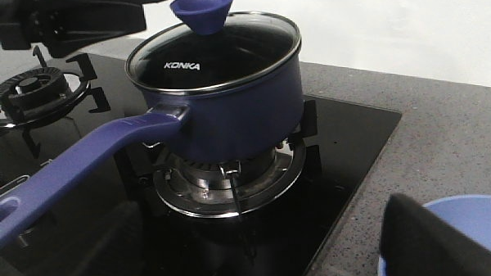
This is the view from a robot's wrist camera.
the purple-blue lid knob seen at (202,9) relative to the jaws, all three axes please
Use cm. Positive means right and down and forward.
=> -5.8, -3.1, +31.2
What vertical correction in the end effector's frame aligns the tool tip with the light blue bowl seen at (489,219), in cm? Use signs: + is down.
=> +10.5
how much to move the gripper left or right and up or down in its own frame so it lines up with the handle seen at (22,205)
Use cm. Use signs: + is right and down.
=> -13.9, +5.8
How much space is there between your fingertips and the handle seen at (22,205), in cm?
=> 18.3
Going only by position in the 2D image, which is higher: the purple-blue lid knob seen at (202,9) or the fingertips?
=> the purple-blue lid knob seen at (202,9)
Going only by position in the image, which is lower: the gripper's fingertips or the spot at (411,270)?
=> the spot at (411,270)
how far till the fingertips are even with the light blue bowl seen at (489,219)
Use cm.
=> 15.2
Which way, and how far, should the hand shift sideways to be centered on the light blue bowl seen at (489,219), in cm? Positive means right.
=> +16.7
